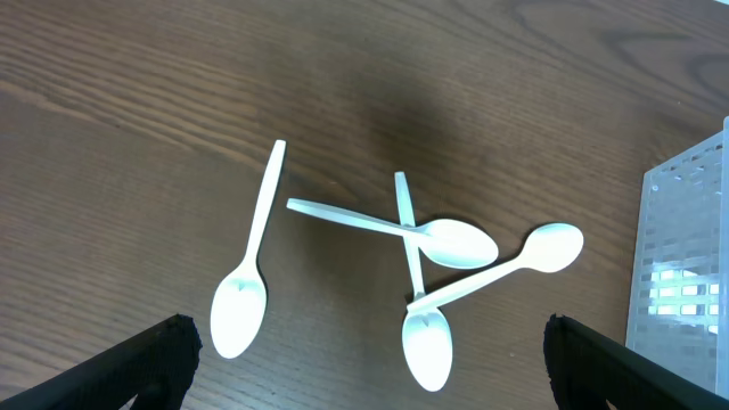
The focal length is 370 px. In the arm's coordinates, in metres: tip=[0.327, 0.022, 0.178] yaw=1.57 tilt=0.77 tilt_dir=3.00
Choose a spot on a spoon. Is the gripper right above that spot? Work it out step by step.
Spoon: pixel (239, 300)
Going straight down, the gripper lands at: (331, 326)
Error right in the image ~ -0.067 m
Error up in the image ~ 0.018 m
Image right, in the arm's axes = (cos(yaw), sin(yaw)) = (cos(1.57), sin(1.57)) = (0.001, 1.000)
Image up, in the arm's axes = (-sin(yaw), cos(yaw)) = (-1.000, 0.001)
Move = error right * image right + error up * image up = -0.067 * (0.001, 1.000) + 0.018 * (-1.000, 0.001) = (-0.018, -0.067) m
New position = tip + move = (0.327, 0.022) + (-0.018, -0.067) = (0.309, -0.045) m
Length of the move = sqrt((-0.018)**2 + (-0.067)**2) = 0.069 m
Lined up (within 0.02 m)? 0.069 >= 0.02, so no
